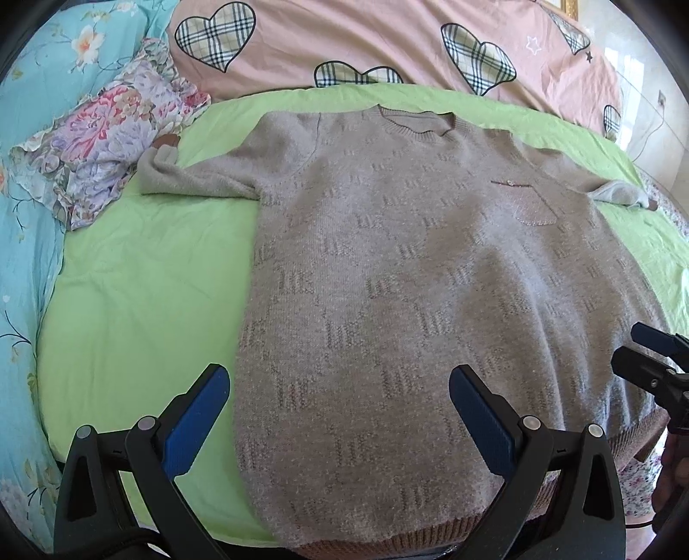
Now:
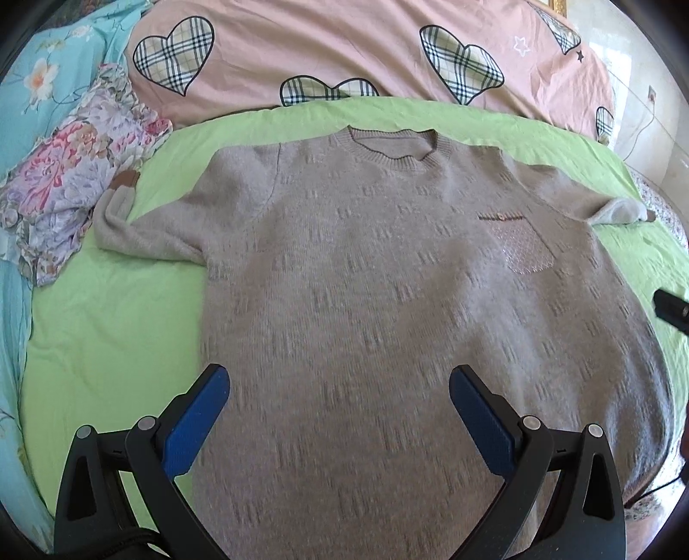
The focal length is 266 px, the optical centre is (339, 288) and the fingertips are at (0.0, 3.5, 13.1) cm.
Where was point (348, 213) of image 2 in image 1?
[381, 167]
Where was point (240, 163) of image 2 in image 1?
[287, 124]
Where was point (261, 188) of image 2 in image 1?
[306, 144]
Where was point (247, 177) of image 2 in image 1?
[293, 135]
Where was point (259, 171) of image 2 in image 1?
[303, 132]
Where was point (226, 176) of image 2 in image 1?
[275, 134]
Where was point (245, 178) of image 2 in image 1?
[292, 136]
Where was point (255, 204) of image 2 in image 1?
[301, 156]
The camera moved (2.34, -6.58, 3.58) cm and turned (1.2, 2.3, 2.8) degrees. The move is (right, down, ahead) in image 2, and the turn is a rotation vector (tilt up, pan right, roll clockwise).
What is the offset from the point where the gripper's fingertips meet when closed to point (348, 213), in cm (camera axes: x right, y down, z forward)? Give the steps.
Match in image 1: (381, 167)
Lens distortion: too large to triangulate
Depth by eye ≈ 26.5 cm
Right of the camera ≈ 0.9 cm
Down from the camera ≈ -7.7 cm
Offset = (right, down, depth) - fingertips = (0.9, -7.7, 26.5) - (0.0, 3.5, 13.1) = (0.9, -11.2, 13.4) cm
If I closed now, would that point be between the fingertips? no
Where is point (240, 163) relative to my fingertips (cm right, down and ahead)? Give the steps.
Match in image 1: (287, 124)
Lens distortion: too large to triangulate
Depth by eye ≈ 28.0 cm
Right of the camera ≈ -11.9 cm
Down from the camera ≈ -15.1 cm
Offset = (right, down, depth) - fingertips = (-11.9, -15.1, 28.0) - (0.0, 3.5, 13.1) = (-11.9, -18.6, 14.9) cm
If I closed now, would that point be between the fingertips? no
